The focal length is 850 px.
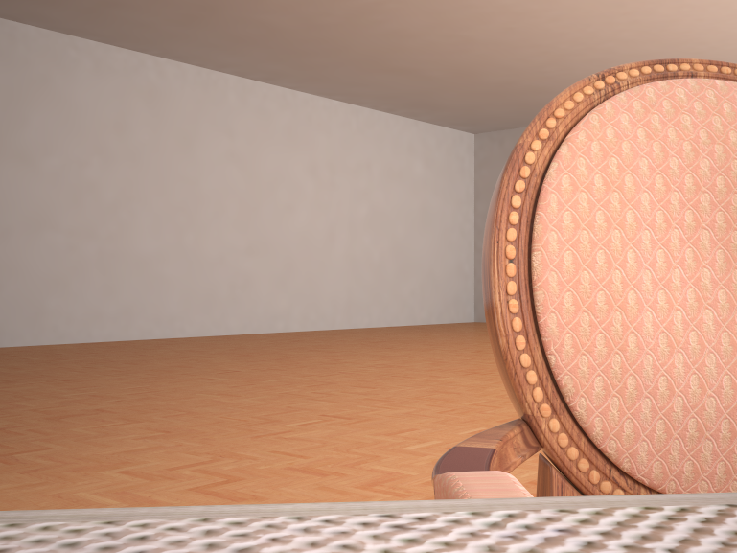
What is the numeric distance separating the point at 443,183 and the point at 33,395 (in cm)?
1228

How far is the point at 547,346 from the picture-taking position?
0.65 m

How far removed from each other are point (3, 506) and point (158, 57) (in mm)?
10312

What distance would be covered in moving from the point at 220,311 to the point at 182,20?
4.41 metres

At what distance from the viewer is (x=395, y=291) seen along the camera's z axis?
16067mm

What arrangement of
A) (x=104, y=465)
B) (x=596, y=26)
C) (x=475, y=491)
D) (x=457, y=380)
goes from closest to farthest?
(x=475, y=491)
(x=104, y=465)
(x=457, y=380)
(x=596, y=26)

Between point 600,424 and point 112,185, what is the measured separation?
11718mm

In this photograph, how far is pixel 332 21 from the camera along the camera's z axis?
34.6 feet

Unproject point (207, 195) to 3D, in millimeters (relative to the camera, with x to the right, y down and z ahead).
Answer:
(-2399, -1201, 12871)

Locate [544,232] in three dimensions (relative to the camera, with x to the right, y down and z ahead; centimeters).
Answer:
(14, -3, 66)

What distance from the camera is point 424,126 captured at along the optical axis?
1677cm

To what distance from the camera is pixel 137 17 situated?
1052 centimetres

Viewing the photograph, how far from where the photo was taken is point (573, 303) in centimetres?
65

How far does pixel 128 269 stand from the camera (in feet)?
39.0

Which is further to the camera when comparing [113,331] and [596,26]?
[113,331]

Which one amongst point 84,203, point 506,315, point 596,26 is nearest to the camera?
point 506,315

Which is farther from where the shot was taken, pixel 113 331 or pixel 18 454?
pixel 113 331

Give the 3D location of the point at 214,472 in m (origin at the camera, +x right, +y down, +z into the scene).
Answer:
(-0.61, 0.77, 3.37)

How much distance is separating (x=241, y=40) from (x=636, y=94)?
1127 centimetres

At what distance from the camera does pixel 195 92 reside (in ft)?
41.8

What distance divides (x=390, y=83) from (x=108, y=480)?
1121 cm

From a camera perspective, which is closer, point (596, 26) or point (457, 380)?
point (457, 380)

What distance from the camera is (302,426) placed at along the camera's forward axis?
445 centimetres
